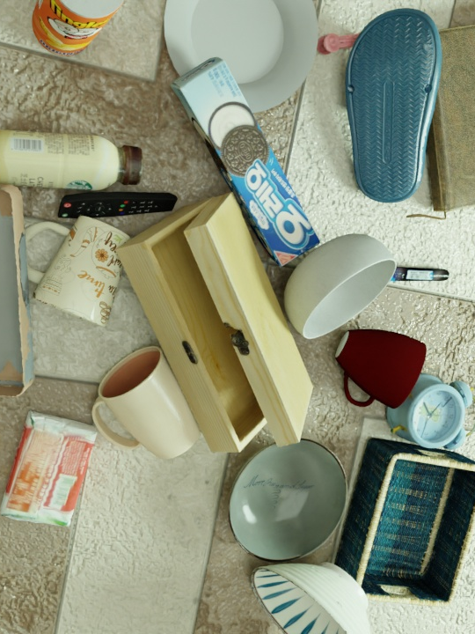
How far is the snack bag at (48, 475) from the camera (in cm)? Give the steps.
Edges: (64, 418), (34, 522)
Actual size: about 11.8 cm
Size in pixels = sqrt((64 - 34)^2 + (522 - 418)^2) = 108 px
Focal length: about 810 px
Distance from the camera = focal length * actual size / size in pixels = 810 * 11.8 / 108 = 88.5 cm
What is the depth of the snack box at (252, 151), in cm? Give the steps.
Edges: (194, 67), (300, 255)
Actual size: about 23.1 cm
Size in pixels = sqrt((300 - 194)^2 + (255 - 67)^2) = 216 px
Distance from the camera = focal length * actual size / size in pixels = 810 * 23.1 / 216 = 86.6 cm
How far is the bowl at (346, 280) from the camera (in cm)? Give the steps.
Edges: (290, 322), (382, 243)
Actual size: about 13.6 cm
Size in pixels = sqrt((382 - 290)^2 + (322 - 243)^2) = 121 px
Distance from the camera = focal length * actual size / size in pixels = 810 * 13.6 / 121 = 91.0 cm
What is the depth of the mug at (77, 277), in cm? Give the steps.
Edges: (85, 216), (85, 320)
Actual size: about 10.8 cm
Size in pixels = 320 - 216 = 104 px
Distance from the camera = focal length * actual size / size in pixels = 810 * 10.8 / 104 = 84.1 cm
